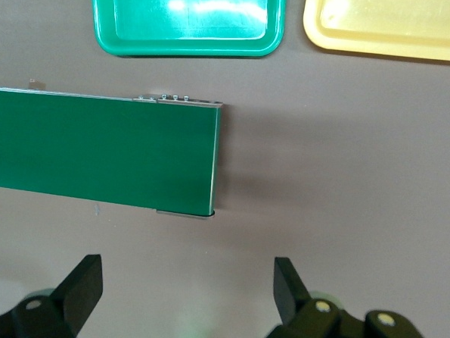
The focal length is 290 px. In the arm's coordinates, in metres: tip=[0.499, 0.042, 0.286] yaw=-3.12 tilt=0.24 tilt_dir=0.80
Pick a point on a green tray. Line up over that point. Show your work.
Green tray: pixel (210, 15)
Going straight down, the gripper lands at: (233, 143)
Error right in the picture ≈ -0.031 m
Error up in the picture ≈ 0.177 m
Picture right, in the arm's axes = (cos(yaw), sin(yaw)) = (cos(-3.12), sin(-3.12)) = (-1.000, -0.022)
Picture up, in the arm's axes = (-sin(yaw), cos(yaw)) = (0.022, -1.000)
Move = error right * picture right + error up * picture up = -0.031 * (-1.000, -0.022) + 0.177 * (0.022, -1.000) = (0.035, -0.176) m
Target = tip + move = (0.499, 0.042) + (0.035, -0.176) = (0.534, -0.134) m
Length of the move = sqrt(0.035^2 + (-0.176)^2) = 0.179 m
Lined up before the move (within 0.02 m)? 0.179 >= 0.02, so no
